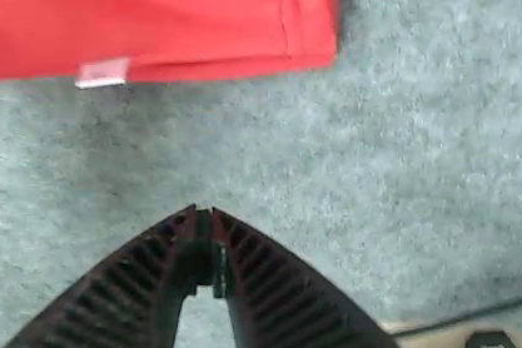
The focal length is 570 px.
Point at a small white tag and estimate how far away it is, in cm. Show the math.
Location: (109, 71)
Endpoints: (78, 76), (126, 70)
Size in the image = sqrt((126 - 78)^2 + (76 - 70)^2) = 48 px
Real size ≈ 1.8 cm
Depth = focal length * real size / size in the image = 570 * 1.8 / 48 = 21.4 cm
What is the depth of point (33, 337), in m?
0.090
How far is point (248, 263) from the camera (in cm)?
11.2
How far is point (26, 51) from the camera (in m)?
0.208
